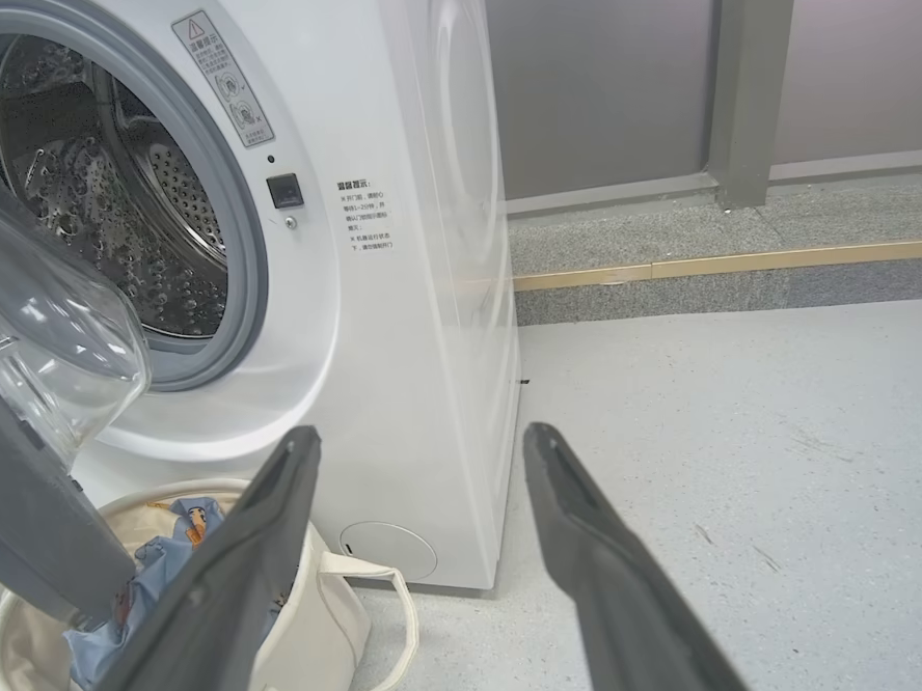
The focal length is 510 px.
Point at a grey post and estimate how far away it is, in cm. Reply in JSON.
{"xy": [744, 90], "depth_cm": 101.4}
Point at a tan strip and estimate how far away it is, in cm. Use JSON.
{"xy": [667, 267], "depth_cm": 100.9}
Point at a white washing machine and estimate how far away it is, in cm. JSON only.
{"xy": [242, 137], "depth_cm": 36.9}
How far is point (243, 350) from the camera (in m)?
0.490
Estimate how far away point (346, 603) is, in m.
0.530
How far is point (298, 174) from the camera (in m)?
0.375
